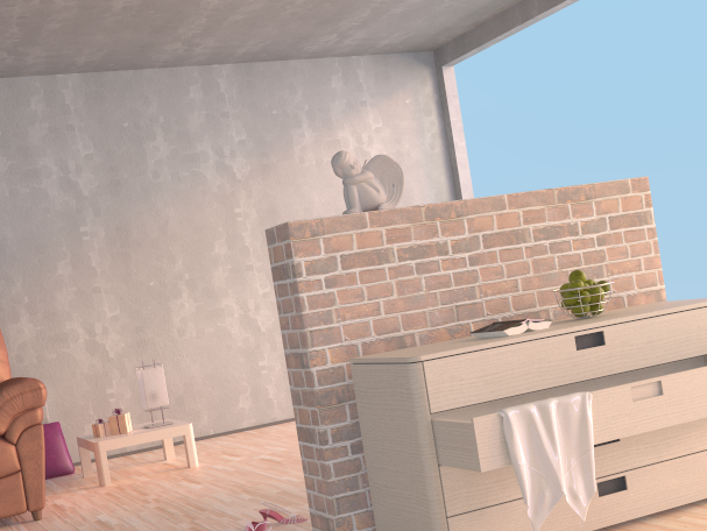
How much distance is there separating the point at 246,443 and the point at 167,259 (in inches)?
53.7

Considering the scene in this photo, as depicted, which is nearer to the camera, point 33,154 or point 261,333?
point 33,154

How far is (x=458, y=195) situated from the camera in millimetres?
7695

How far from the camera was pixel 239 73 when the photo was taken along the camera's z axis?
708cm

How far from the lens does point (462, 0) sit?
6.48 meters

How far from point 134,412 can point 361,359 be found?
382cm

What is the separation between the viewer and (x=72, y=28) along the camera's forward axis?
18.5 ft

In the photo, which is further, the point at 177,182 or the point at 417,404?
the point at 177,182

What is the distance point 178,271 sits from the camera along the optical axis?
6.77 m

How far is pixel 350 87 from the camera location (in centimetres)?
744

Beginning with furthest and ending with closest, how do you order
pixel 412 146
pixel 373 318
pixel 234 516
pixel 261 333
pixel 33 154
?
pixel 412 146 > pixel 261 333 > pixel 33 154 > pixel 234 516 > pixel 373 318

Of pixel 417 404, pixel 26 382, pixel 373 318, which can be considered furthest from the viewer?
pixel 26 382

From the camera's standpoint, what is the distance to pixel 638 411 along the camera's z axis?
285 cm

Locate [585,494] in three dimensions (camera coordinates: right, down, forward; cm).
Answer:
(61, 61, 275)

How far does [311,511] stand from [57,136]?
398 centimetres

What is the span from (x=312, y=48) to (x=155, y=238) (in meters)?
1.66

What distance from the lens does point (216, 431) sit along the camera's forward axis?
6.78m

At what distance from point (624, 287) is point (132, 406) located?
12.5ft

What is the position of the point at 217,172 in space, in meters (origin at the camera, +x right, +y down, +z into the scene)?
(-0.92, -0.62, 6.95)

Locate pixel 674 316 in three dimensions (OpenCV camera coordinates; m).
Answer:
(0.98, 0.16, 3.20)

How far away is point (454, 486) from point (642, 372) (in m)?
0.84

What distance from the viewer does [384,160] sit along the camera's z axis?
3.39 metres

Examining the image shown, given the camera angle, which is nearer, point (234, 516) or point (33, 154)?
point (234, 516)
